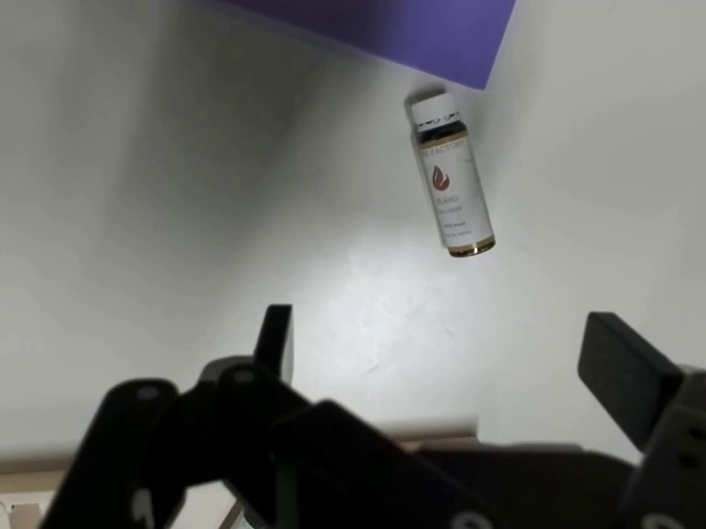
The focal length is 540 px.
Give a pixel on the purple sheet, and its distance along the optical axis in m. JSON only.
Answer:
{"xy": [448, 45], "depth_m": 0.268}

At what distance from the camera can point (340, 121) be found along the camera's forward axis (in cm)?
27.1

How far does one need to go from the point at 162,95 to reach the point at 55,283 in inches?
4.38

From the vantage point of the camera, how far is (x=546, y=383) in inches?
12.23

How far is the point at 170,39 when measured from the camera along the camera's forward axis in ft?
0.840

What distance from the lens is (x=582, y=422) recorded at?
1.042 feet

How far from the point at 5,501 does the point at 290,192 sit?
21.6cm

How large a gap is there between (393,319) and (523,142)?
0.378 ft

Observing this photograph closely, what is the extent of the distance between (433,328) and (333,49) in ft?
0.505

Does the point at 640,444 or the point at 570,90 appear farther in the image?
the point at 570,90

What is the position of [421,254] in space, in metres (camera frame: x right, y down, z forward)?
(0.036, -0.005, 0.289)

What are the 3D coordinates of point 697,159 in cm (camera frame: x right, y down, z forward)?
(18.3, -5.6, 29.1)

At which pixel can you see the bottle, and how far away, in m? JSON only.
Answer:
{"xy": [454, 184], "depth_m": 0.259}

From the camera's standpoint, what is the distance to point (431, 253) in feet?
0.949

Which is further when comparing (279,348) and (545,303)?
(545,303)

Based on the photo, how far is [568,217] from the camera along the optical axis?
292mm

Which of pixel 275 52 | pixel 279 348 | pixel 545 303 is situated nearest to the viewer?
pixel 279 348

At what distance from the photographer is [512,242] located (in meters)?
0.292

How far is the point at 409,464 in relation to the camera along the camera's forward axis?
8.3 centimetres
